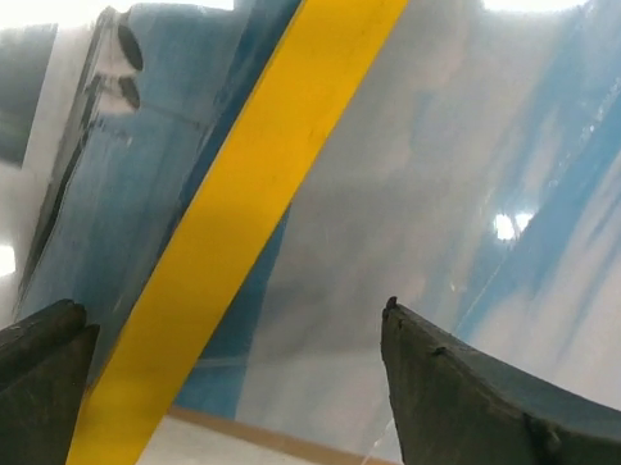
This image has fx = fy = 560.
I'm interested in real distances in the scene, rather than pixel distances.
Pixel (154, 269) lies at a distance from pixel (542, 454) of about 94mm.
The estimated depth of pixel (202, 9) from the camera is 137mm.
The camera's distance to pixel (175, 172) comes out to 148mm.
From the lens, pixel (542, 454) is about 68mm away.
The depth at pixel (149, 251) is 153mm.
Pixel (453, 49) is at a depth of 155mm.
